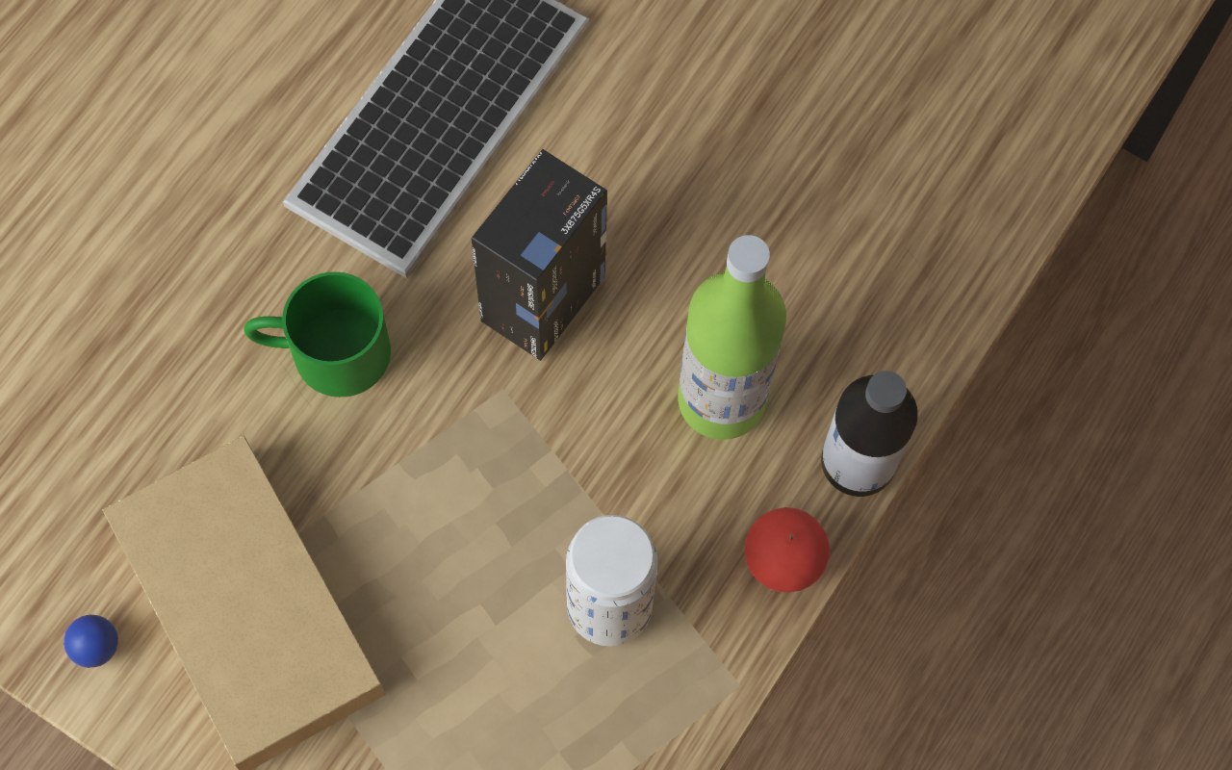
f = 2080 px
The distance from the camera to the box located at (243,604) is 5 feet.
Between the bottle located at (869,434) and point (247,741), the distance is 2 feet.
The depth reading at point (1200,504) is 8 feet.
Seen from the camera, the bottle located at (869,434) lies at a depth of 5 feet.
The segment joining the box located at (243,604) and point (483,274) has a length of 1 foot.
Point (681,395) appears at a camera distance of 6 feet.
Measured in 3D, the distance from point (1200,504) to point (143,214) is 4 feet.
